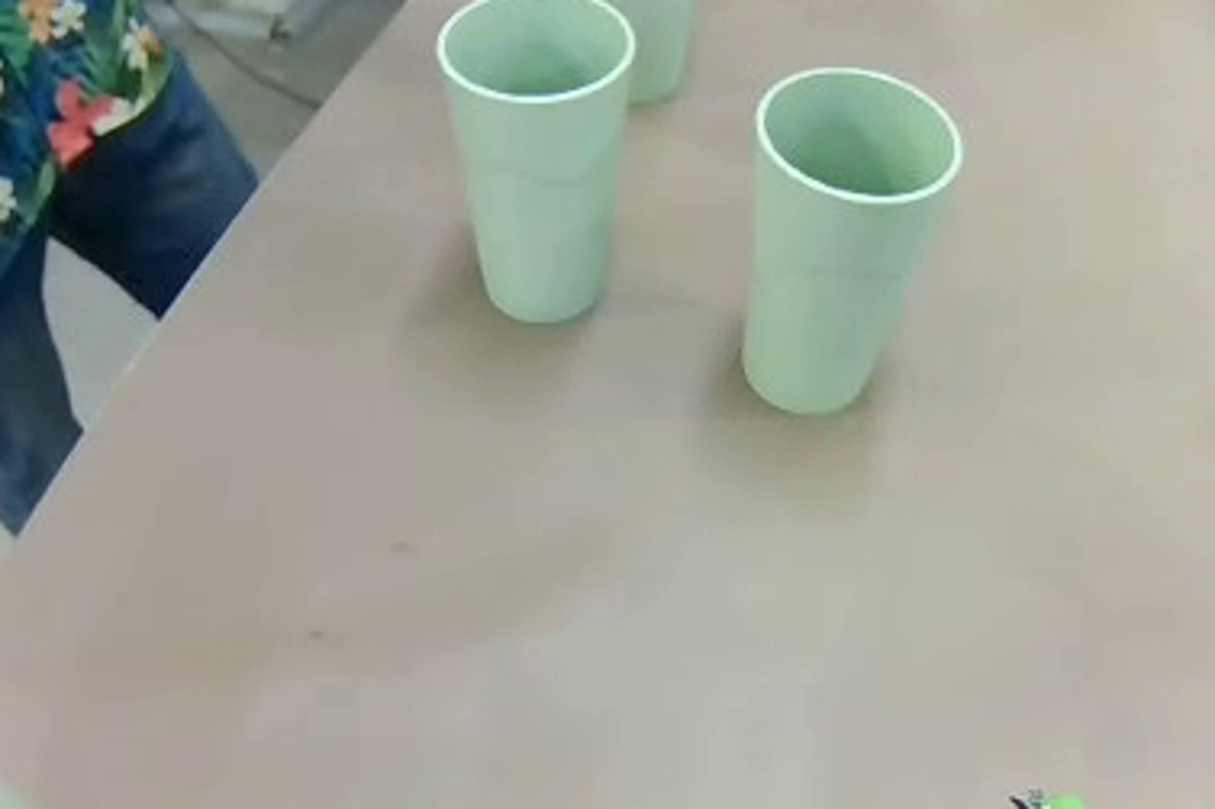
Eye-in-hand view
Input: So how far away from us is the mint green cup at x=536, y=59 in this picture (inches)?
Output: 21.7 in
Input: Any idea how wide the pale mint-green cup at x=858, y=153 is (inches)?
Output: 2.9 in
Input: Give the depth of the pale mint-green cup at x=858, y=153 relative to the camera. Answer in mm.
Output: 522 mm
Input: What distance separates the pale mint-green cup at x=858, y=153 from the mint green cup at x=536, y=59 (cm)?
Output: 16.4 cm
